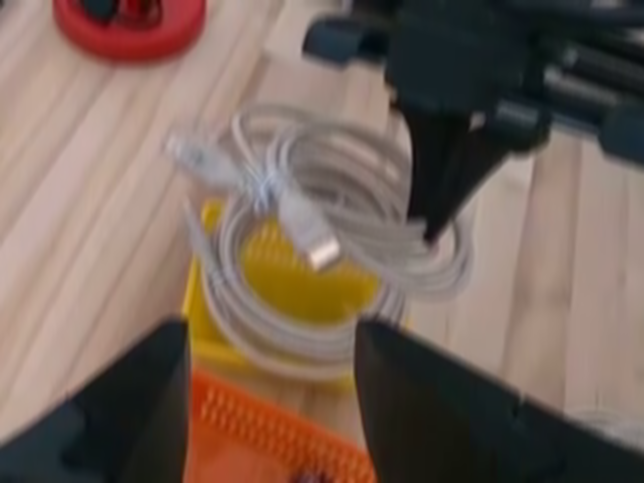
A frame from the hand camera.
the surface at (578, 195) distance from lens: 64.4 cm
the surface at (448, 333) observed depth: 52.8 cm
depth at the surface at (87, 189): 50.6 cm
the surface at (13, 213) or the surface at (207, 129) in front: the surface at (13, 213)
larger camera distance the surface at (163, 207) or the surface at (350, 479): the surface at (163, 207)
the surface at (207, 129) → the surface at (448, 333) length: 26.6 cm
